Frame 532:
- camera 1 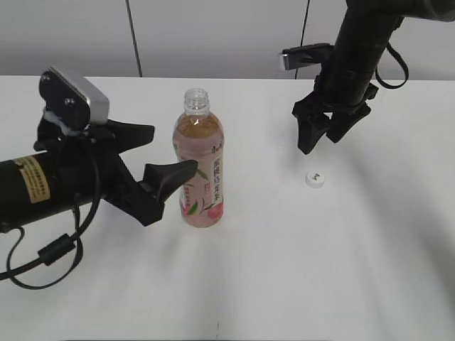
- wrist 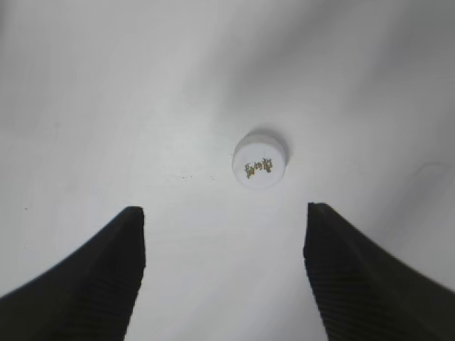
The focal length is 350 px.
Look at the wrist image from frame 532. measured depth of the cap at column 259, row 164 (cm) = 16.7
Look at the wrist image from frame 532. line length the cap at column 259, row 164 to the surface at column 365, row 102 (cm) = 5.5
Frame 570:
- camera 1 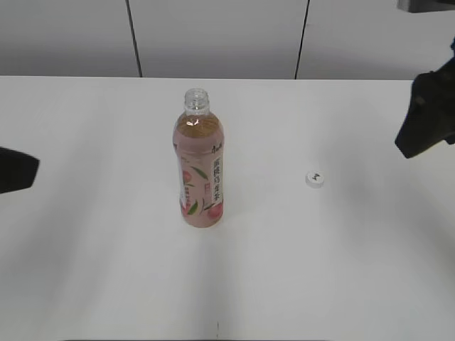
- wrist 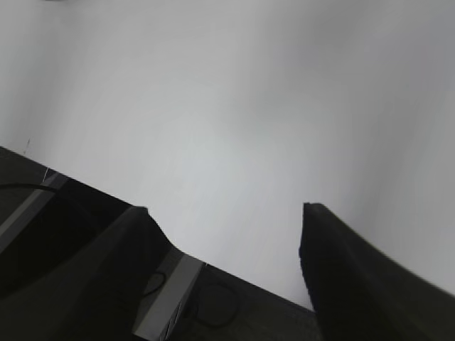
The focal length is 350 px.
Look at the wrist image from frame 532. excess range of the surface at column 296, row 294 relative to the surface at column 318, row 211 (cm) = 8.5
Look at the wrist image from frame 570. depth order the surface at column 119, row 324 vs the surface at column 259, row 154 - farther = surface at column 259, row 154
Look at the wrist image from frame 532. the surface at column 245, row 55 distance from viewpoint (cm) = 15.9
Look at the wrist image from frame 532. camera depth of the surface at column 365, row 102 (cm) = 15.8
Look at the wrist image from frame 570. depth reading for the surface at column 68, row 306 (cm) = 6.6
